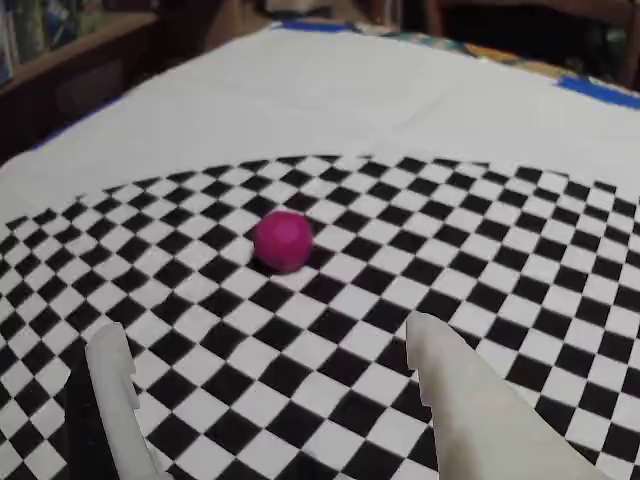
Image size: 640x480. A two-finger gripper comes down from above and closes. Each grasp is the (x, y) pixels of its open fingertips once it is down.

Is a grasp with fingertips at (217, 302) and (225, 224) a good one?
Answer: No

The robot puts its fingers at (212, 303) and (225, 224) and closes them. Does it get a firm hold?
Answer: No

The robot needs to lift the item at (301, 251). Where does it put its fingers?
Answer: [[227, 265], [342, 243]]

